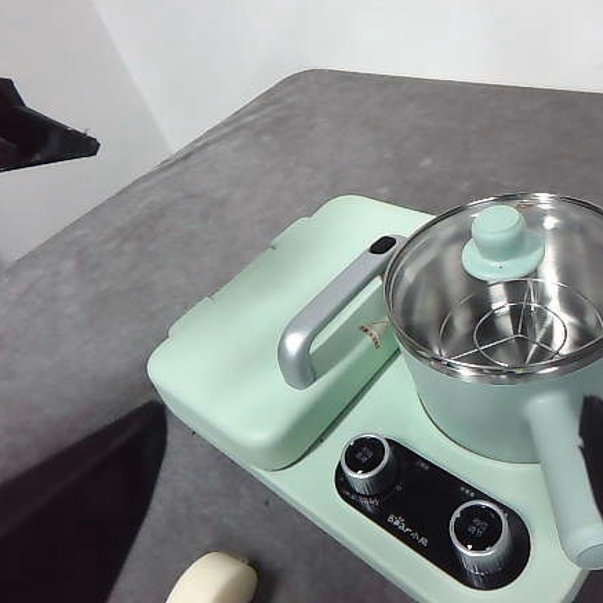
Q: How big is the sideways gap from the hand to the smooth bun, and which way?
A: It's 0.100 m left.
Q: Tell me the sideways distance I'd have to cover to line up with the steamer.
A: Close to 0.094 m right.
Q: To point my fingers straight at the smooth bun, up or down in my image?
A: Needs to go down.
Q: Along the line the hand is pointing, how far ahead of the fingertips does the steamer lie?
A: The steamer: 0.256 m.
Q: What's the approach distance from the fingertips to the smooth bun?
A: Around 0.196 m forward.
